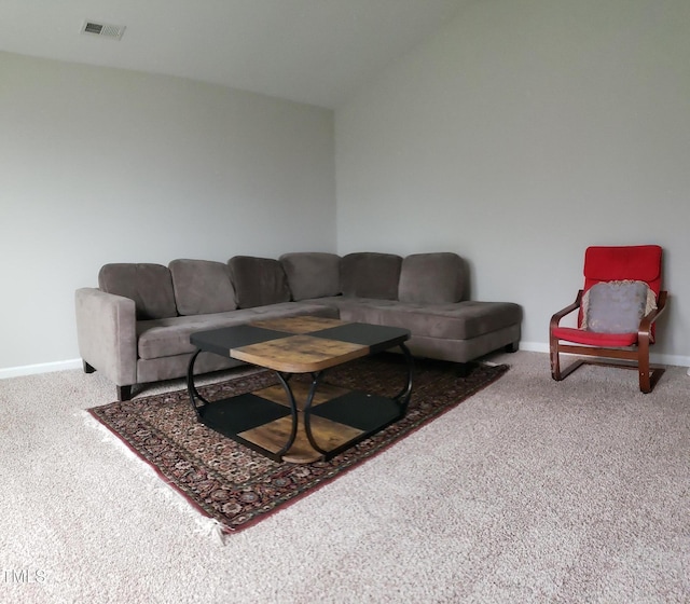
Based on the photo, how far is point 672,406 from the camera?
2.61 meters

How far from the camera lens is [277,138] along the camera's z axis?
15.6ft

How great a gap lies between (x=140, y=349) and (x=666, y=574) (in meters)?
2.72

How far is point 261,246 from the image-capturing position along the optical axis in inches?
185

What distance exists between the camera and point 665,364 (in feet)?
11.2

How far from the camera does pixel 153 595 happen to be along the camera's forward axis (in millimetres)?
1297

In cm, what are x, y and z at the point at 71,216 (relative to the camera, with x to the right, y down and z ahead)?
(-208, -65, 362)

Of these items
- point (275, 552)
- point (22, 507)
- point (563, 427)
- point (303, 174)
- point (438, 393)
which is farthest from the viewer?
point (303, 174)

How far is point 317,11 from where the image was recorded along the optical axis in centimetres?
361

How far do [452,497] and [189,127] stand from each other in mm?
3713

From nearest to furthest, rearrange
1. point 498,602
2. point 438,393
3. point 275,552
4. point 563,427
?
point 498,602, point 275,552, point 563,427, point 438,393

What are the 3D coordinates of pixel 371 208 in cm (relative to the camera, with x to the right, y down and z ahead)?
(28, -98, 501)

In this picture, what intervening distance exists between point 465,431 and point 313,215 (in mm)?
3333

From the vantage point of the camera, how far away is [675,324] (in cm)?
336

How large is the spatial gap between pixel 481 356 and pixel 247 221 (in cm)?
250

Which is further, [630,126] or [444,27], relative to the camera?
[444,27]

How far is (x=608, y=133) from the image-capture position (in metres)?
3.49

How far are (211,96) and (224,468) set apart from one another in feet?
11.4

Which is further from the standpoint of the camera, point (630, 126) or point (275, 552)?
point (630, 126)

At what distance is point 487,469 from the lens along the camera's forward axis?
1.96 meters

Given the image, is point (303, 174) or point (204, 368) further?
point (303, 174)

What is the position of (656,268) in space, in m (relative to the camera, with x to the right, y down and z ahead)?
(2.13, -0.23, 3.26)

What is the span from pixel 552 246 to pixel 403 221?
146 centimetres
